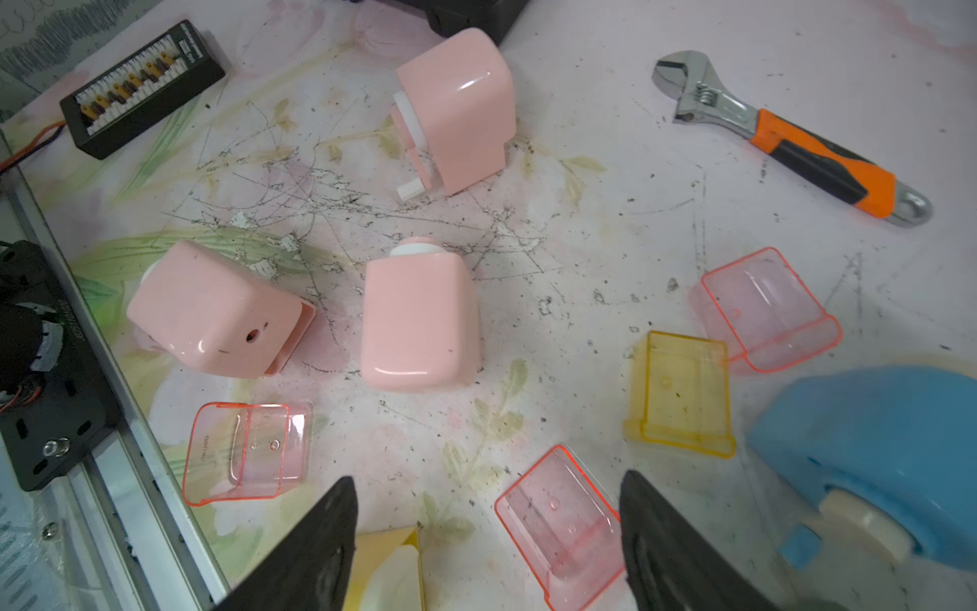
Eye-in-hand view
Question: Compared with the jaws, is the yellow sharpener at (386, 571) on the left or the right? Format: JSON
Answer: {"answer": "left"}

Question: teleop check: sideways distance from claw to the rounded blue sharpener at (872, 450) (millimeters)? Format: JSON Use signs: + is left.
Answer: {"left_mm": -156}

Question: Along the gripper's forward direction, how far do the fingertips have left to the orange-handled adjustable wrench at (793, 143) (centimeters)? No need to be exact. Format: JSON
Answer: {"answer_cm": 20}

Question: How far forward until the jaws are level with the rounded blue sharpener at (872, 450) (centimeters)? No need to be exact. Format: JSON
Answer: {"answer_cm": 4}

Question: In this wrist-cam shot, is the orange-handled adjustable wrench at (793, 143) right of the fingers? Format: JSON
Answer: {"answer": true}

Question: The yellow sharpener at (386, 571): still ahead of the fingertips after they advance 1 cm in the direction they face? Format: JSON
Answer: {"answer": true}

